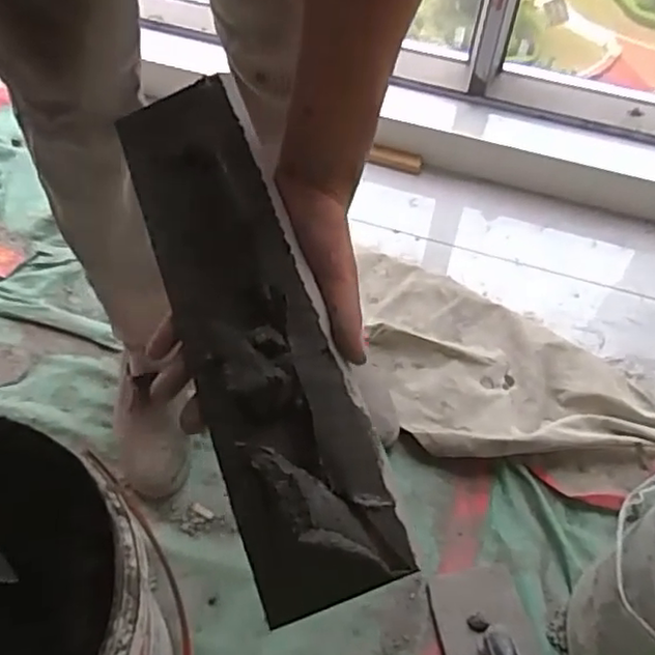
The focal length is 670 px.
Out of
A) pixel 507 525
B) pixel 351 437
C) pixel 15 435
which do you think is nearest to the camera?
pixel 351 437

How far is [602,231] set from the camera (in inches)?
49.88

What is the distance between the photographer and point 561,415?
1029 millimetres

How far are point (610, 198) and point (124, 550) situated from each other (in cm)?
113.3

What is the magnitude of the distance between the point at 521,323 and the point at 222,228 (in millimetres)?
721

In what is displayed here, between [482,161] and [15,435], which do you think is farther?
[482,161]

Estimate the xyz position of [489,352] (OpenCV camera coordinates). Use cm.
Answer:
(25.7, 4.0, 106.0)

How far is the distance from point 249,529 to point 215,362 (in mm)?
108

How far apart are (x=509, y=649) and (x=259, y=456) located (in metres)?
0.524

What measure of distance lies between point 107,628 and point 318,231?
0.316 metres

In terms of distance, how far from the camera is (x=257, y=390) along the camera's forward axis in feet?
1.376

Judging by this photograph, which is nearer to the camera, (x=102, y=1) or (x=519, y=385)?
(x=102, y=1)

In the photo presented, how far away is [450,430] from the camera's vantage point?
954 mm

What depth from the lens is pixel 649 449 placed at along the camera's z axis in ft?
3.091

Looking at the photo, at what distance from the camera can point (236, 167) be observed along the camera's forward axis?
49.7cm

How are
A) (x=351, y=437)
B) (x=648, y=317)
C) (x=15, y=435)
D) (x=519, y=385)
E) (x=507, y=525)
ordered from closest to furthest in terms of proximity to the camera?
(x=351, y=437) < (x=15, y=435) < (x=507, y=525) < (x=519, y=385) < (x=648, y=317)

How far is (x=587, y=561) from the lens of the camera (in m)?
0.877

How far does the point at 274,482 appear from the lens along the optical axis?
0.394 m

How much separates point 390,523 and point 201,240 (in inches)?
9.18

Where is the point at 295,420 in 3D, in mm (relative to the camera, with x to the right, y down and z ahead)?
(-20, 58, 423)

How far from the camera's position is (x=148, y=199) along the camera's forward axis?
507 millimetres

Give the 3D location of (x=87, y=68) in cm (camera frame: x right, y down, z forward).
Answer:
(-22.0, -23.7, 61.4)

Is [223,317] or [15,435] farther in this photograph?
[15,435]
